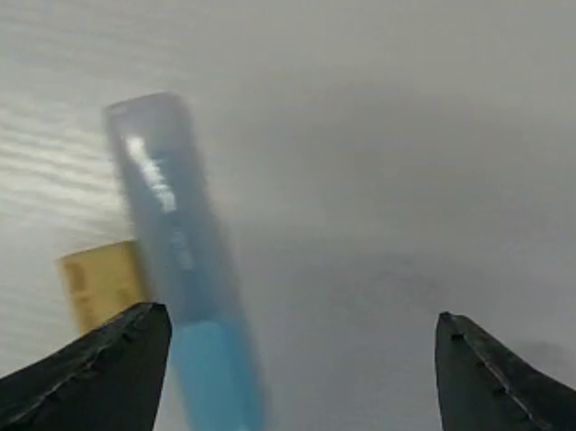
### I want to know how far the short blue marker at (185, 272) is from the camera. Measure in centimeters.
22.9 cm

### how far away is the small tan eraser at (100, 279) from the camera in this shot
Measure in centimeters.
22.8 cm

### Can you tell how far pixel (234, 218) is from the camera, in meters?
0.241 m

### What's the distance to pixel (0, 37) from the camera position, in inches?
9.2 in

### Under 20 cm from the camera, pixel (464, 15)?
No

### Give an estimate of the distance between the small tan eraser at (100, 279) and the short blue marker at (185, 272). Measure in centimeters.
2.7 cm

